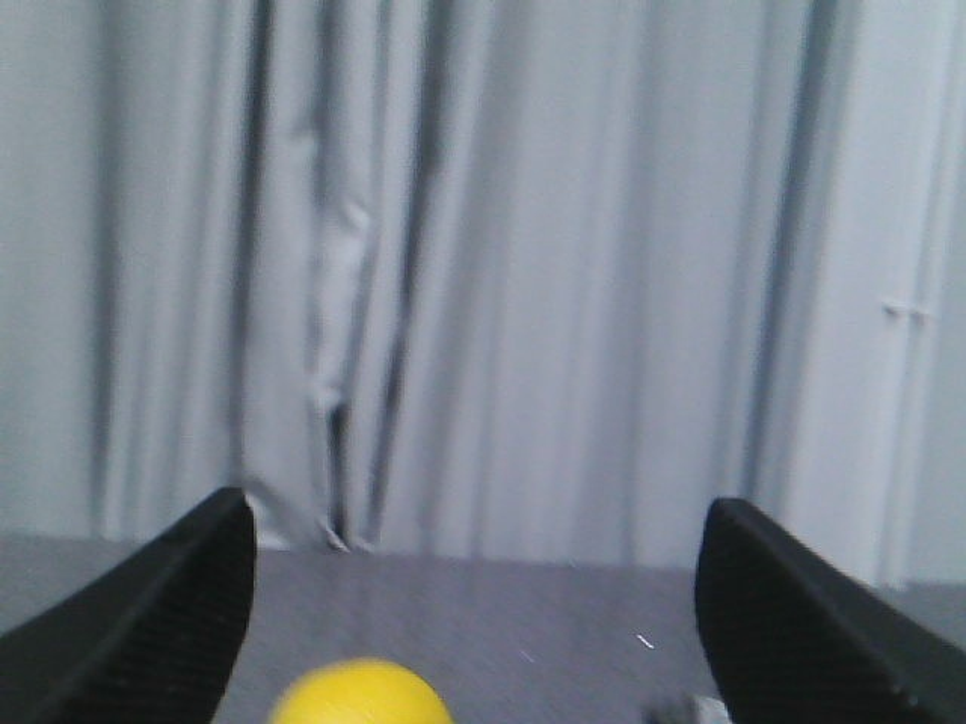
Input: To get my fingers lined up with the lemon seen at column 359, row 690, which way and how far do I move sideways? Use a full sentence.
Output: The arm's lateral step to align the jaws with the lemon seen at column 359, row 690 is 5.0 centimetres to the left.
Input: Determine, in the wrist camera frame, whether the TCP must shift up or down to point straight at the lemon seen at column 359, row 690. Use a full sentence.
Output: To aim directly at the lemon seen at column 359, row 690, the end effector must shift, in its own camera frame, down.
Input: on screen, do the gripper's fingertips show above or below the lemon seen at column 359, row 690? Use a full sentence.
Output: In the photo, the gripper's fingertips are above the lemon seen at column 359, row 690.
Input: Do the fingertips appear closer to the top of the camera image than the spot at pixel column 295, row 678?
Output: Yes.
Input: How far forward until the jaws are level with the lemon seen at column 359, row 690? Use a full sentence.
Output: Measured along the approach axis, the fingertips are short of the lemon seen at column 359, row 690 by 14.8 centimetres.
